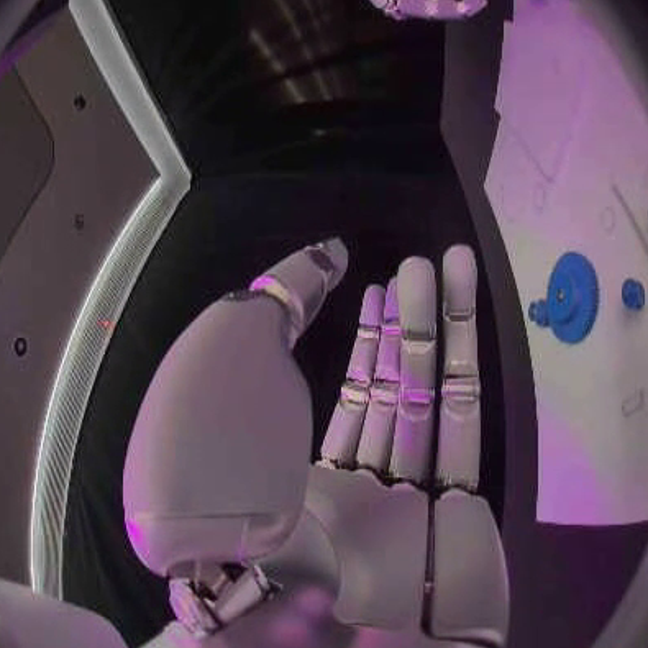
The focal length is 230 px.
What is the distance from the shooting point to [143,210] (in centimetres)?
103.9

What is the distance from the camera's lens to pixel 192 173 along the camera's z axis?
1286 mm

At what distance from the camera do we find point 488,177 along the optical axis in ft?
0.736

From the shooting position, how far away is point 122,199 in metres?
0.945

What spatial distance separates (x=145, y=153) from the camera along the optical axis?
102.2 cm

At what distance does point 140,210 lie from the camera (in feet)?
3.363

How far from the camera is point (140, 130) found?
3.066 ft

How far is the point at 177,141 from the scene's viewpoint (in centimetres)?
111.7

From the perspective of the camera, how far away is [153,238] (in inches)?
42.56

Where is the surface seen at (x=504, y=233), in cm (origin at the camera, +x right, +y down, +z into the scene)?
(20.5, -8.4, 20.1)
